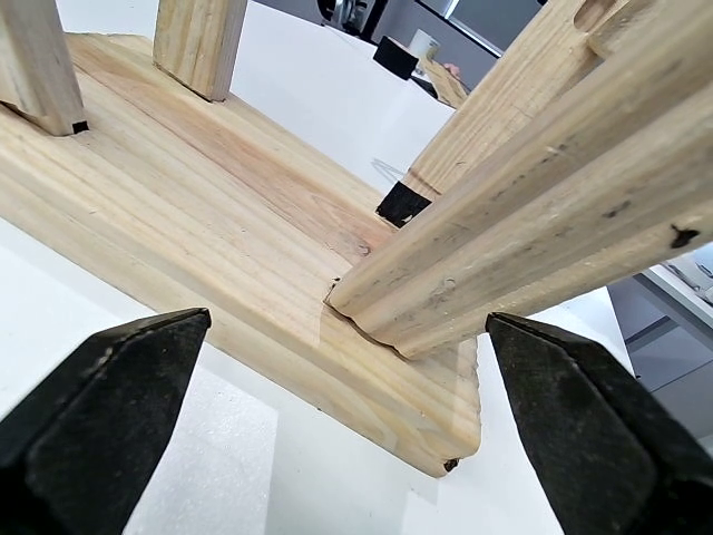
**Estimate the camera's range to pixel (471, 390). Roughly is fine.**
0.15 meters

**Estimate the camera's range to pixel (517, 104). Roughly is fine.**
0.17 meters

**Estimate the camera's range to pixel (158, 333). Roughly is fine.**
0.08 meters

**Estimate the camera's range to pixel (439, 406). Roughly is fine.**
0.13 meters

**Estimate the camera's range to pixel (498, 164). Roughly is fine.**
0.09 meters

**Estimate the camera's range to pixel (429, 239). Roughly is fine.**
0.11 meters

